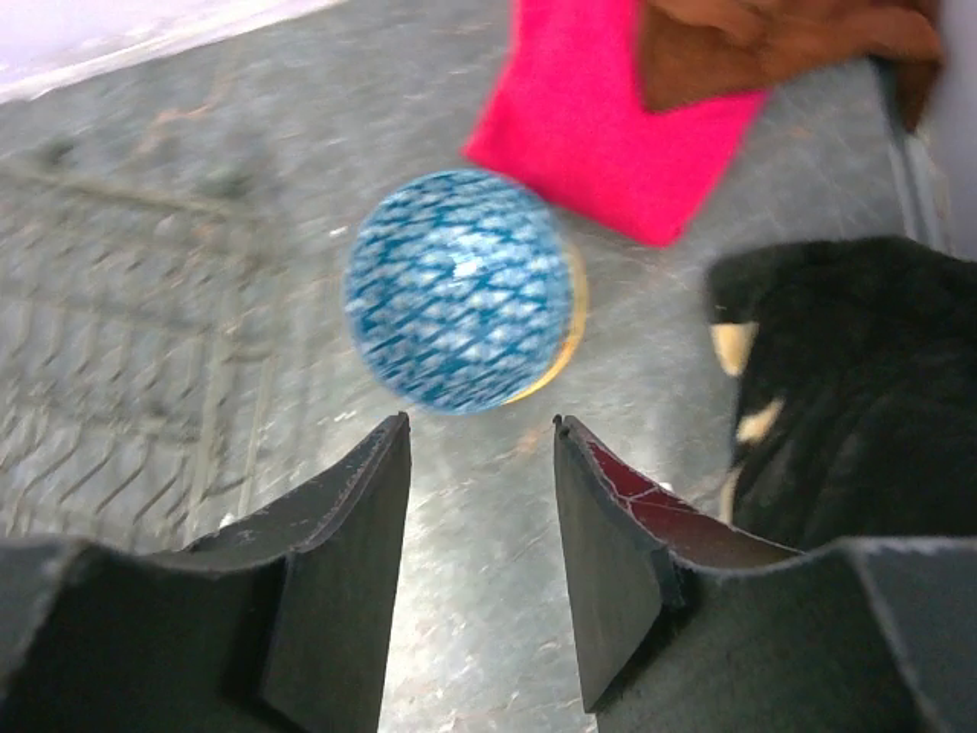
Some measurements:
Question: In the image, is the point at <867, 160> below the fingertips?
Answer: No.

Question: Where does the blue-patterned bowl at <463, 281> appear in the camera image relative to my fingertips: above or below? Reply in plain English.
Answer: In the camera image, the blue-patterned bowl at <463, 281> is above the fingertips.

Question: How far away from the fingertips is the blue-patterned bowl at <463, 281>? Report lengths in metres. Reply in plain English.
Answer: The Euclidean distance from the gripper fingertips to the blue-patterned bowl at <463, 281> is 0.128 metres.

